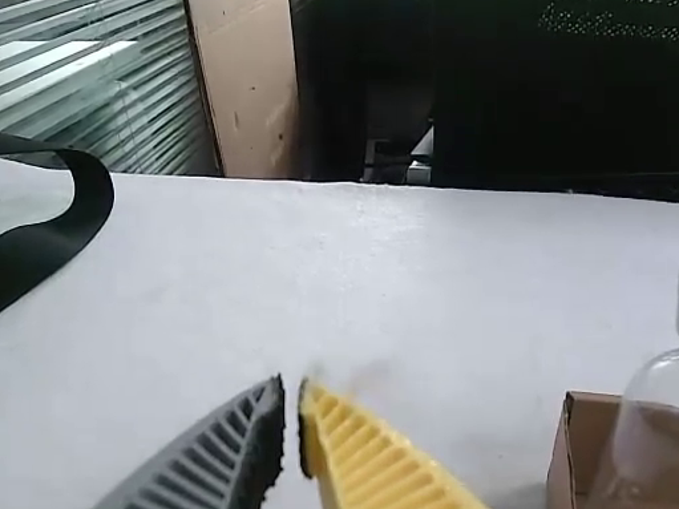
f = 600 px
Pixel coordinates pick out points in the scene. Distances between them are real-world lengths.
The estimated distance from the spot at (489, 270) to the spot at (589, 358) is 0.062 metres.
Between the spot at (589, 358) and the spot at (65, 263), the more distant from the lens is the spot at (65, 263).
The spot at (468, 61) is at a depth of 0.471 metres.
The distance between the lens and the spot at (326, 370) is 0.254 metres.
